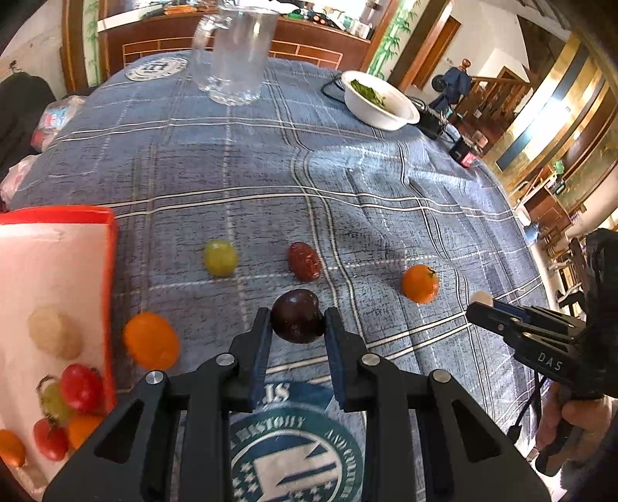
Input: Please report the distance between the lens and the green grape at x=219, y=253.
Output: It's about 15.6cm away.
Input: Estimate depth: the small orange at x=151, y=340.
Output: Around 10.8cm.
Input: What distance separates the dark purple round fruit at x=297, y=319 from the small orange at x=151, y=340?
Output: Looks like 8.3cm.
Input: need width of the red date at x=303, y=258
Output: About 2.1cm across.
Input: Farther one, the dark purple round fruit at x=297, y=319 or the red date at x=303, y=258?
Output: My answer is the red date.
Input: real length of the red date at x=303, y=258?
Output: 3.2cm, roughly.
